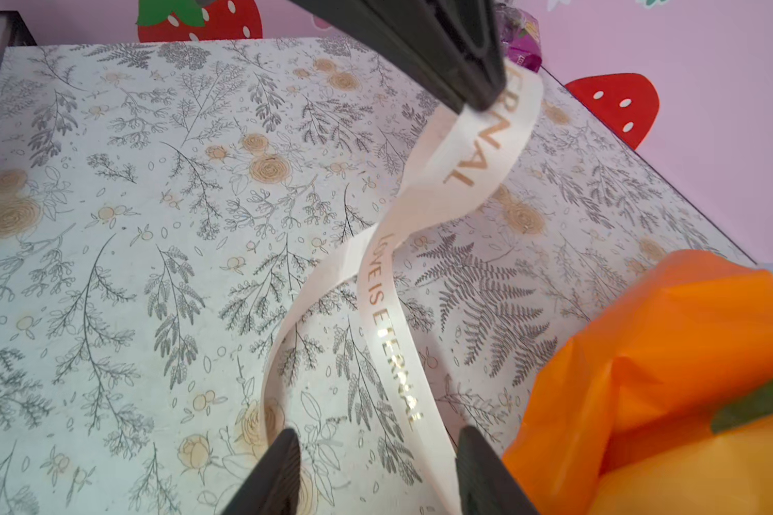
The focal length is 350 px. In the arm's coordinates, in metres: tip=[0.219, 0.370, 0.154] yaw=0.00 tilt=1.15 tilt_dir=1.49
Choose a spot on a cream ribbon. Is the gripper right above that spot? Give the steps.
Cream ribbon: pixel (465, 153)
Going straight down, the gripper lands at: (332, 504)
Offset right in the image ≈ 0.022 m
Offset up in the image ≈ 0.073 m
Image right, in the arm's axes = (cos(yaw), sin(yaw)) = (cos(0.00), sin(0.00)) = (1.000, 0.000)
Image up, in the arm's axes = (-sin(yaw), cos(yaw)) = (0.000, 1.000)
Move = offset right × image right + offset up × image up = 0.022 × (1.000, 0.000) + 0.073 × (0.000, 1.000) = (0.022, 0.073) m
Target = tip + move = (0.219, 0.370) + (0.022, 0.073) = (0.241, 0.443) m
Distance to move = √(0.022² + 0.073²) = 0.076 m
Lined up (within 0.02 m)? 0.076 ≥ 0.02, so no
